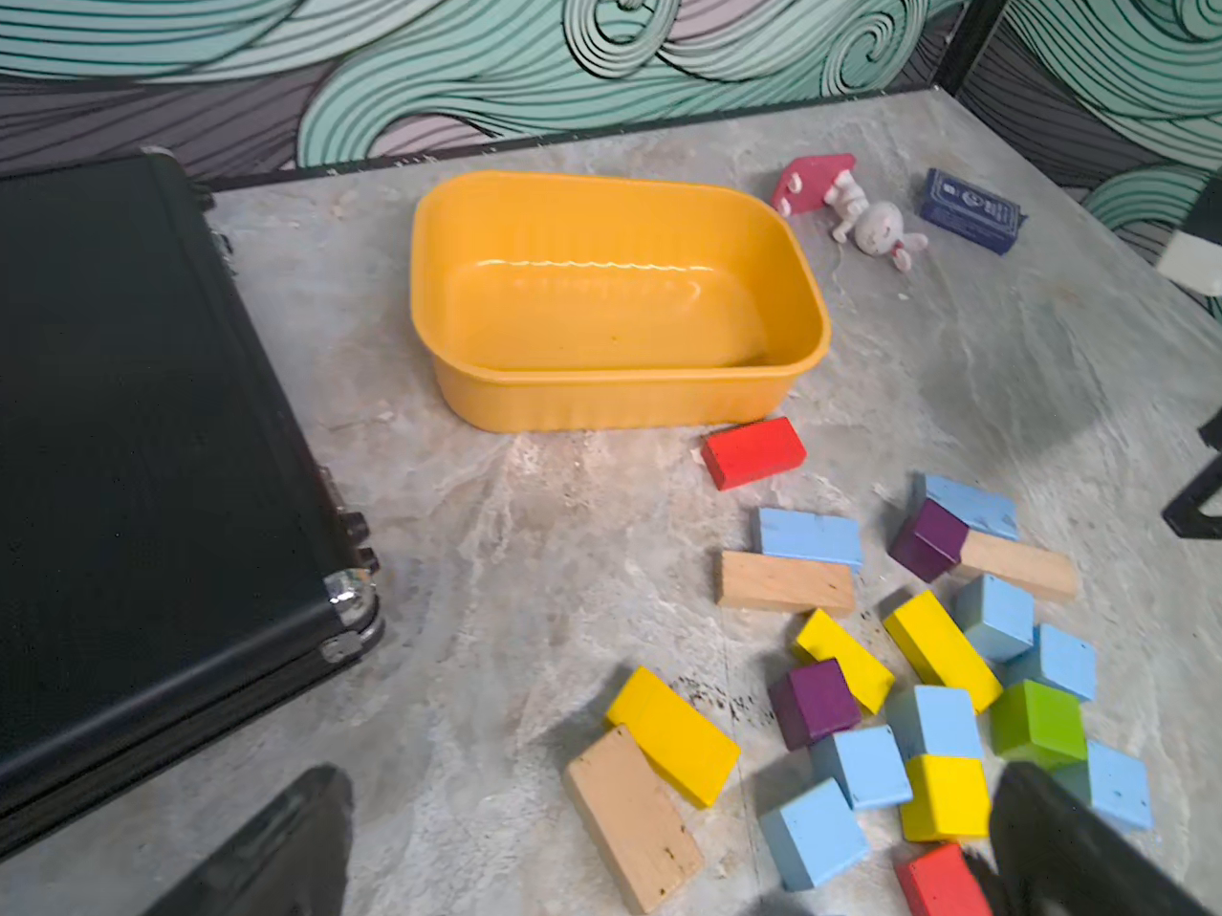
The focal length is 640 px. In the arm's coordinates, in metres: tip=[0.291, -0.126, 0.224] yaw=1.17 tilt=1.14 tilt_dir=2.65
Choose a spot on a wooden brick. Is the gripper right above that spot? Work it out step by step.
Wooden brick: pixel (627, 808)
Spot straight below the gripper: (571, 896)
Error right in the picture ≈ 0.018 m
Error up in the picture ≈ 0.026 m
Picture right, in the arm's axes = (cos(yaw), sin(yaw)) = (cos(1.17), sin(1.17)) = (0.390, 0.921)
Picture up, in the arm's axes = (-sin(yaw), cos(yaw)) = (-0.921, 0.390)
Move = error right × picture right + error up × picture up = 0.018 × (0.390, 0.921) + 0.026 × (-0.921, 0.390) = (-0.017, 0.027) m
New position = tip + move = (0.291, -0.126) + (-0.017, 0.027) = (0.274, -0.099) m
Length of the move = √((-0.017)² + 0.027²) = 0.032 m
Lined up (within 0.02 m)? 0.032 ≥ 0.02, so no
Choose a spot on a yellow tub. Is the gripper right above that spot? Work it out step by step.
Yellow tub: pixel (615, 302)
Spot straight below the gripper: (571, 896)
Error right in the picture ≈ -0.001 m
Error up in the picture ≈ 0.324 m
Picture right, in the arm's axes = (cos(yaw), sin(yaw)) = (cos(1.17), sin(1.17)) = (0.390, 0.921)
Picture up, in the arm's axes = (-sin(yaw), cos(yaw)) = (-0.921, 0.390)
Move = error right × picture right + error up × picture up = -0.001 × (0.390, 0.921) + 0.324 × (-0.921, 0.390) = (-0.299, 0.125) m
New position = tip + move = (0.291, -0.126) + (-0.299, 0.125) = (-0.008, -0.001) m
Length of the move = √((-0.299)² + 0.125²) = 0.324 m
Lined up (within 0.02 m)? 0.324 ≥ 0.02, so no
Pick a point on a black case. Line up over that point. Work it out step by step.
Black case: pixel (60, 554)
Spot straight below the gripper: (571, 896)
Error right in the picture ≈ -0.202 m
Error up in the picture ≈ 0.092 m
Picture right, in the arm's axes = (cos(yaw), sin(yaw)) = (cos(1.17), sin(1.17)) = (0.390, 0.921)
Picture up, in the arm's axes = (-sin(yaw), cos(yaw)) = (-0.921, 0.390)
Move = error right × picture right + error up × picture up = -0.202 × (0.390, 0.921) + 0.092 × (-0.921, 0.390) = (-0.164, -0.150) m
New position = tip + move = (0.291, -0.126) + (-0.164, -0.150) = (0.127, -0.276) m
Length of the move = √((-0.164)² + (-0.150)²) = 0.222 m
Already lined up (within 0.02 m)? 0.222 ≥ 0.02, so no
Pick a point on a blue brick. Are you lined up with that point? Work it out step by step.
Blue brick: pixel (812, 828)
Spot straight below the gripper: (571, 896)
Error right in the picture ≈ 0.097 m
Error up in the picture ≈ 0.022 m
Picture right, in the arm's axes = (cos(yaw), sin(yaw)) = (cos(1.17), sin(1.17)) = (0.390, 0.921)
Picture up, in the arm's axes = (-sin(yaw), cos(yaw)) = (-0.921, 0.390)
Move = error right × picture right + error up × picture up = 0.097 × (0.390, 0.921) + 0.022 × (-0.921, 0.390) = (0.018, 0.098) m
New position = tip + move = (0.291, -0.126) + (0.018, 0.098) = (0.309, -0.028) m
Length of the move = √(0.018² + 0.098²) = 0.100 m
Lined up (within 0.02 m)? 0.100 ≥ 0.02, so no
